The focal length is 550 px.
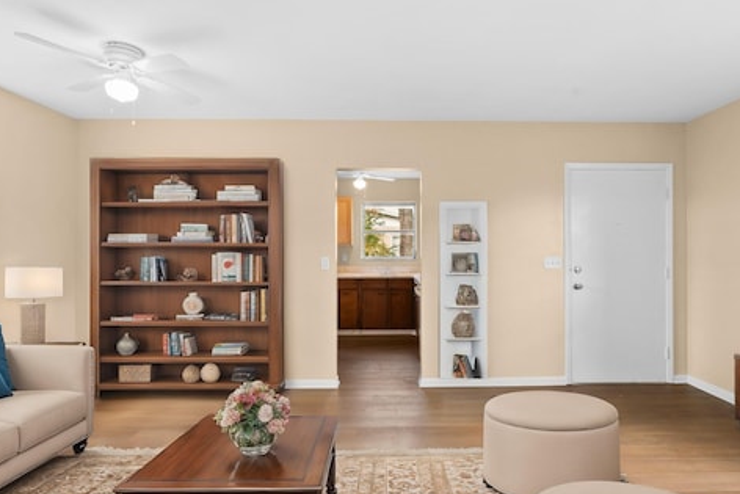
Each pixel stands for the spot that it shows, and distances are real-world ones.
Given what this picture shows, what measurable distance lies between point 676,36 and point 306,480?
10.6 ft

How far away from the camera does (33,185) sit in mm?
4778

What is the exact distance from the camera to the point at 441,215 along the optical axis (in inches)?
210

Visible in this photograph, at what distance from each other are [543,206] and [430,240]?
1.16 meters

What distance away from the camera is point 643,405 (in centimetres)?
447

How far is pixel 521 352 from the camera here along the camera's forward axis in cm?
528

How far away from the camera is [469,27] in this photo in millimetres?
3210

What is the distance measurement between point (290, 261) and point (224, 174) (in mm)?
1067

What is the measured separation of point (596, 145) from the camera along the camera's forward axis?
5344mm

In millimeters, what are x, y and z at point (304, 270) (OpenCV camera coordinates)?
(-618, 230, 5304)

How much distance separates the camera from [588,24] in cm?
315

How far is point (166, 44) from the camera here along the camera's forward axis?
3.51 meters

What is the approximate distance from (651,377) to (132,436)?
4646 mm

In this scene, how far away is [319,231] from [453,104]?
1.71m

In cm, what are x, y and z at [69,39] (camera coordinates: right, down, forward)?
(-180, -124, 344)

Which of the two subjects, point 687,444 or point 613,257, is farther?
point 613,257

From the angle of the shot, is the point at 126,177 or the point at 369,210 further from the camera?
the point at 369,210

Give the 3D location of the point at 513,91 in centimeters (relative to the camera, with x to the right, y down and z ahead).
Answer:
(114, -123, 438)

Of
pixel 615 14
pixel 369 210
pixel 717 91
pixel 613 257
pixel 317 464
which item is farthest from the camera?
pixel 369 210

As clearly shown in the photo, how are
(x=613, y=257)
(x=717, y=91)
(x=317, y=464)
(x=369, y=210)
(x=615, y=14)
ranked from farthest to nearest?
1. (x=369, y=210)
2. (x=613, y=257)
3. (x=717, y=91)
4. (x=615, y=14)
5. (x=317, y=464)

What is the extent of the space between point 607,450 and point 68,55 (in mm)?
3979

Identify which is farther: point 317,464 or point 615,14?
point 615,14

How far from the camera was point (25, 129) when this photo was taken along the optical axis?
4.71m
